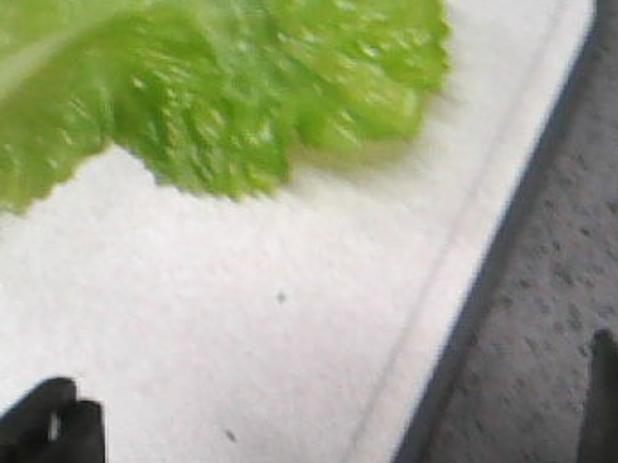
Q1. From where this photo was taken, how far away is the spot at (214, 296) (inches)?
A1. 8.7 in

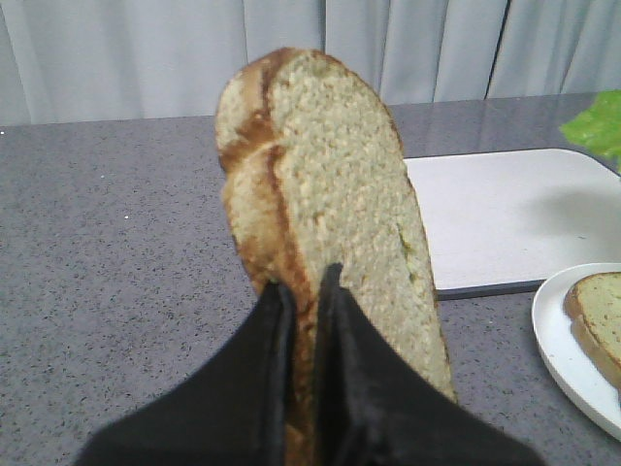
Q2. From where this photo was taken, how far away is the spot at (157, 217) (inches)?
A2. 19.2 in

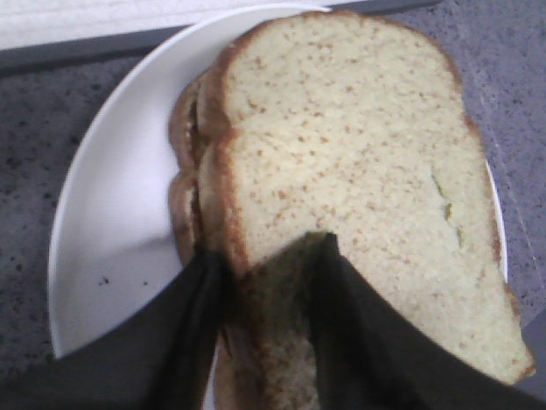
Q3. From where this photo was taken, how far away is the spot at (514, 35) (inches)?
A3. 9.9 in

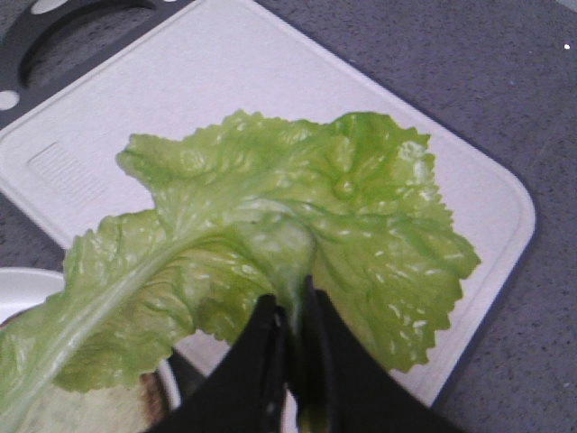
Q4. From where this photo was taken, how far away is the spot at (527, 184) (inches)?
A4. 12.4 in

